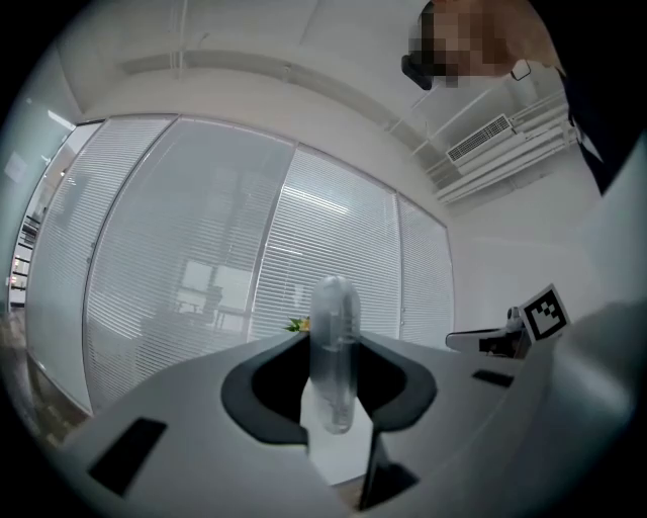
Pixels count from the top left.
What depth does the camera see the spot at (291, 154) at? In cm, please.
95.9 cm
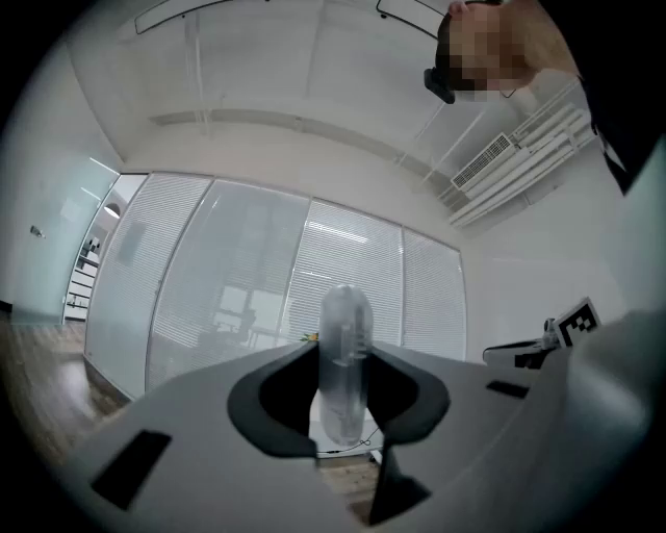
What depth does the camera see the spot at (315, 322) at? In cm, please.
113.4 cm
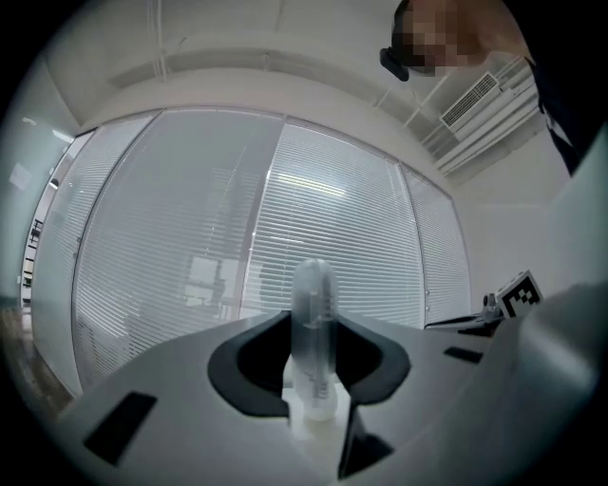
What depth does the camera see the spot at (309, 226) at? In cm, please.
64.8 cm
